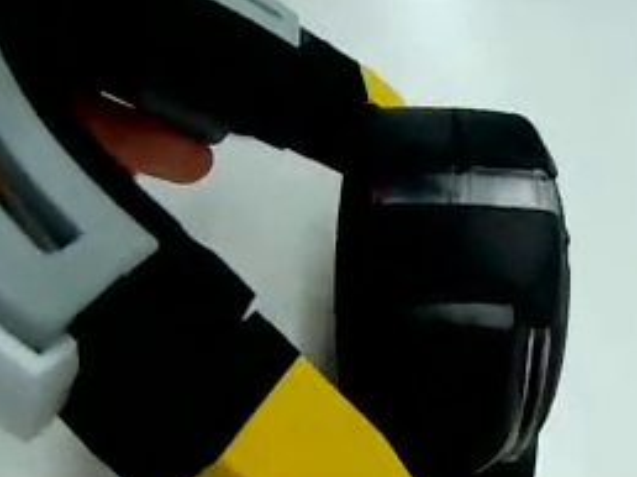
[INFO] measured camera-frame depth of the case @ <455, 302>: 7.6 centimetres
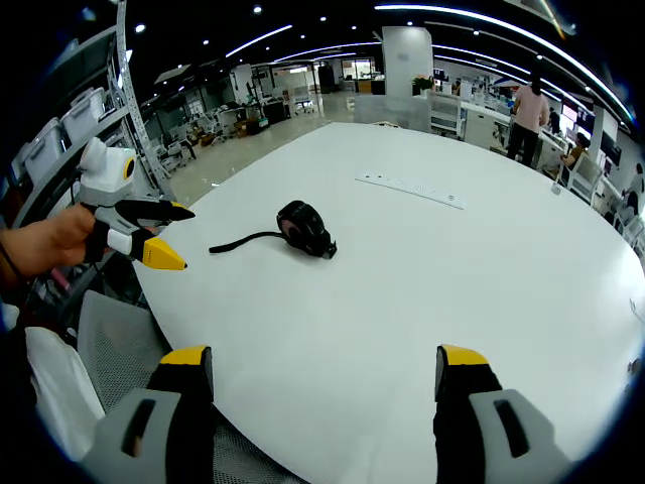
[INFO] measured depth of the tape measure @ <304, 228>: 33.2 centimetres
